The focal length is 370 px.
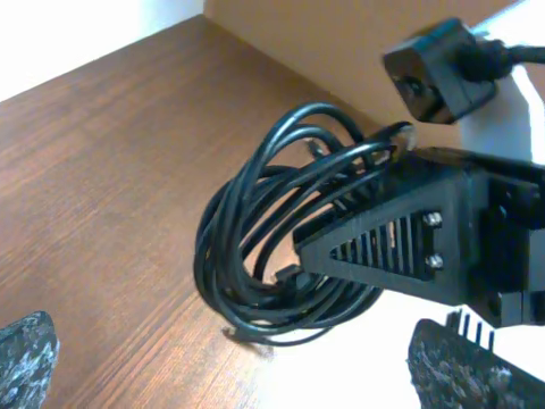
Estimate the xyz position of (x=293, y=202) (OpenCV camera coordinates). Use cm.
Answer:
(0.9, -0.1, 16.9)

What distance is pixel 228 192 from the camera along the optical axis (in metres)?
0.158

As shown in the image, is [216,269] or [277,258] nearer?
[216,269]

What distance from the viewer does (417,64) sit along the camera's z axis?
0.570ft

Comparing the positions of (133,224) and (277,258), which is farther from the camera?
(277,258)

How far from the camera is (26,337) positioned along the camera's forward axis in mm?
76

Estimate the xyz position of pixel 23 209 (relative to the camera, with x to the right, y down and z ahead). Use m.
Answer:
(-0.315, 0.006, 0.437)

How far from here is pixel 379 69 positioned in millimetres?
784

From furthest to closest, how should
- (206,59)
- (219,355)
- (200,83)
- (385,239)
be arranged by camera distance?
(206,59), (200,83), (219,355), (385,239)

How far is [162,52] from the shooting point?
0.737 metres

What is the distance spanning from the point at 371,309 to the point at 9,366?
0.521m

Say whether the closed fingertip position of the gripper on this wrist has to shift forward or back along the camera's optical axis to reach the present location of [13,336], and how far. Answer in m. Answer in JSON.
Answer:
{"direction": "back", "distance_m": 0.023}

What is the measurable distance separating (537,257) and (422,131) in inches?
28.26

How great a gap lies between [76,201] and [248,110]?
14.56 inches

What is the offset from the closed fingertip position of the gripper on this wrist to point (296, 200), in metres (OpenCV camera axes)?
(0.020, -0.036, 0.075)

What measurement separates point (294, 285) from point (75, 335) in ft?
1.009

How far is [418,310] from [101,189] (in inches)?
19.50

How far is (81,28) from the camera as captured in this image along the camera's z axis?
0.585 metres

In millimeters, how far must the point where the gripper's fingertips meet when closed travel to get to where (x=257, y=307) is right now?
86

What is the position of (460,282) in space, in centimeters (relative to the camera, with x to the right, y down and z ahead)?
(8.7, 3.6, 18.0)

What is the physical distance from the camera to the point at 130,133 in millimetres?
575

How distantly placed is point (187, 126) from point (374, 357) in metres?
0.458

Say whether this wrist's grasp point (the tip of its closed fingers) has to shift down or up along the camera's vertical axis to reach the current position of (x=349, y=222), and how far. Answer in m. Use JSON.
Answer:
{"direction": "up", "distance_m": 0.026}

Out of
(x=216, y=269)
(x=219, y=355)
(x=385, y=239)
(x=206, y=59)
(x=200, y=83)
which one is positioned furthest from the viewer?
(x=206, y=59)

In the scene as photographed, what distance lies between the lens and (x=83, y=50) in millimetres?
614

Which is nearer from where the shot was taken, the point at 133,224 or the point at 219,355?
the point at 219,355

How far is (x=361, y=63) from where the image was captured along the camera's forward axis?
79.3 centimetres
